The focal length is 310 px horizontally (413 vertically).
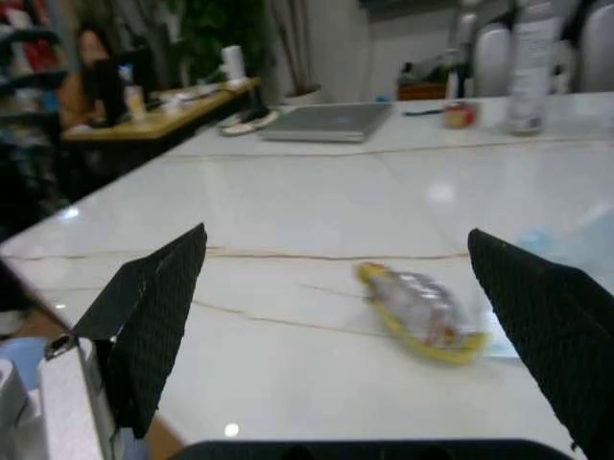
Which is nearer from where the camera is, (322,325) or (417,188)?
(322,325)

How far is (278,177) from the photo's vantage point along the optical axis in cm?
62.1

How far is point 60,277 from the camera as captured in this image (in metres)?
0.515

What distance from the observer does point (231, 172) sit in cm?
70.2

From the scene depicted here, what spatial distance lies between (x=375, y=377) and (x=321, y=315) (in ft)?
0.269

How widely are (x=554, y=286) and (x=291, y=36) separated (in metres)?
2.786

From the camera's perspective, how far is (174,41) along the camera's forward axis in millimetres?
2788

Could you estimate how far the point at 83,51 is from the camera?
188.0 cm

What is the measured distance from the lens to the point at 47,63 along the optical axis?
94.25 inches

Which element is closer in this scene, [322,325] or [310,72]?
[322,325]

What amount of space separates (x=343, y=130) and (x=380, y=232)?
312 mm

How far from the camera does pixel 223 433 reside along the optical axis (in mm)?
255

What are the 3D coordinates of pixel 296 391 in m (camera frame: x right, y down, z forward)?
(-0.007, 0.105, 0.271)

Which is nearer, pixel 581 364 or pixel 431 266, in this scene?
pixel 581 364

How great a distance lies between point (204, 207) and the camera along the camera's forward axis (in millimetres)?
593

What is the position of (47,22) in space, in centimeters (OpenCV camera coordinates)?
(-196.2, -118.7, 234.7)

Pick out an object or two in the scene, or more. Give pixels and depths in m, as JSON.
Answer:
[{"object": "yellow wrapper", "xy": [417, 310], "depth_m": 0.262}]

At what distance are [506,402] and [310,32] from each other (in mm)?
2803
